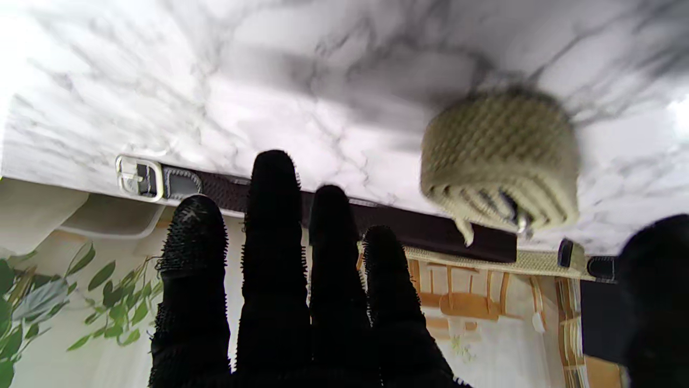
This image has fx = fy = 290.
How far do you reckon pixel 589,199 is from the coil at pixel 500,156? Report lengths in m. 0.160m
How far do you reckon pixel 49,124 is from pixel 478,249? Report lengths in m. 0.404m
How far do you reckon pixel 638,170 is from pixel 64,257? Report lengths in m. 0.783m
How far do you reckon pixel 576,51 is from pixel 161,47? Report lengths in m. 0.148m
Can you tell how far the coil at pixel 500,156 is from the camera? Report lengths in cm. Estimated at 10.8cm.
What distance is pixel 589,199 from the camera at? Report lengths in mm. 210mm, roughly.
